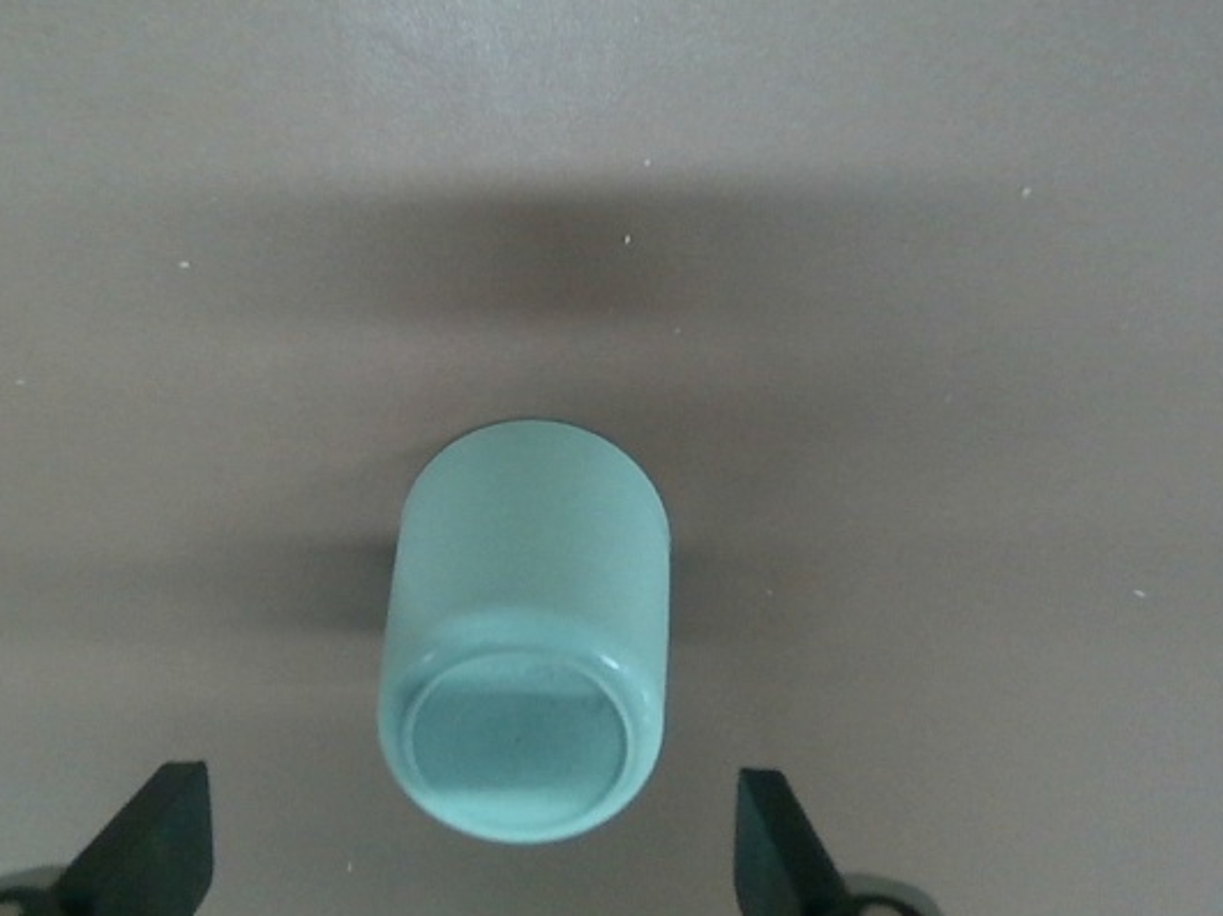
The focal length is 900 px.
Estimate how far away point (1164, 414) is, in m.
0.23
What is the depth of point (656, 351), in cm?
22.6
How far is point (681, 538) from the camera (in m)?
0.25
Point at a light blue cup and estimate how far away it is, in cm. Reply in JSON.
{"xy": [527, 621], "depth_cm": 16.6}
